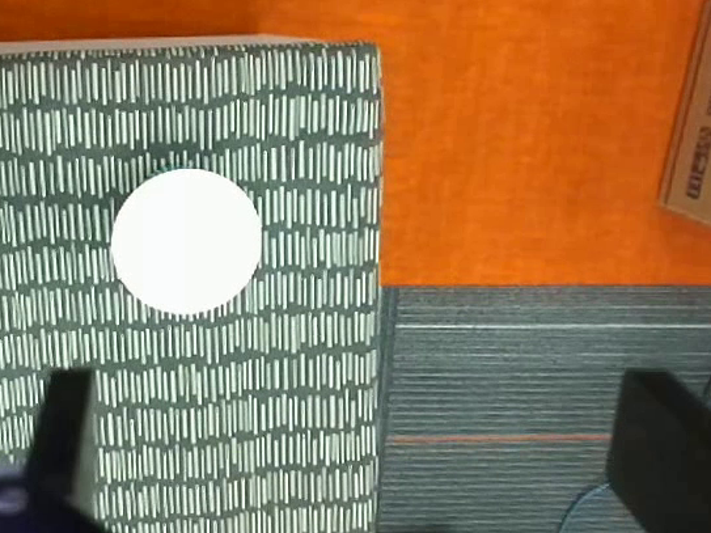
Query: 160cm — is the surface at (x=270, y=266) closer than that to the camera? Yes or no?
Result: yes
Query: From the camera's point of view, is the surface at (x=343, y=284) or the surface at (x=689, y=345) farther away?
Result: surface at (x=689, y=345)
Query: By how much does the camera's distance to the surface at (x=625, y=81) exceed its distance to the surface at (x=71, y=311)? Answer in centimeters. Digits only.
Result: 78.8
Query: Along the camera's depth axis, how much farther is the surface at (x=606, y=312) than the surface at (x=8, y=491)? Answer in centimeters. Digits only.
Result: 152.2
